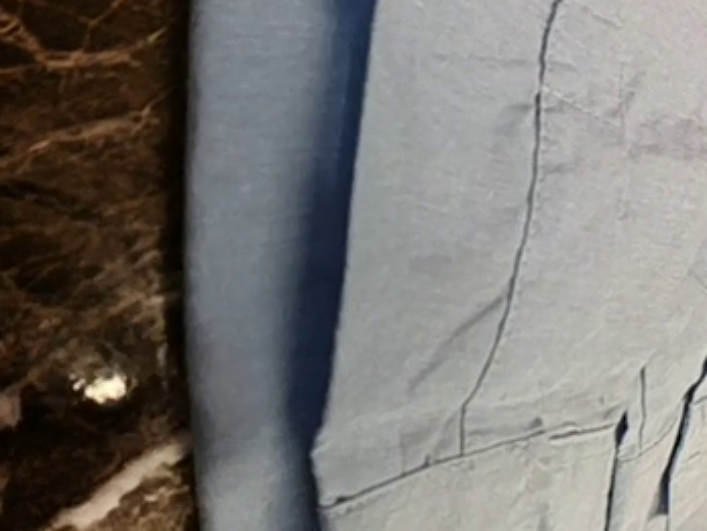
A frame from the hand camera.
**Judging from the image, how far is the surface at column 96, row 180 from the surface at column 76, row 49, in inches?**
Roughly 0.8 in.

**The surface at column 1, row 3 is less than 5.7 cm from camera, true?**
No.

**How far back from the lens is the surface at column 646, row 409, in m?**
Roughly 0.215 m.

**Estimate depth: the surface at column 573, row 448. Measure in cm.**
Roughly 19.2 cm.

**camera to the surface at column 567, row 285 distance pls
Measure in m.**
Roughly 0.170 m.

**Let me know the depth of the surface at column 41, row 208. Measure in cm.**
Roughly 9.2 cm.

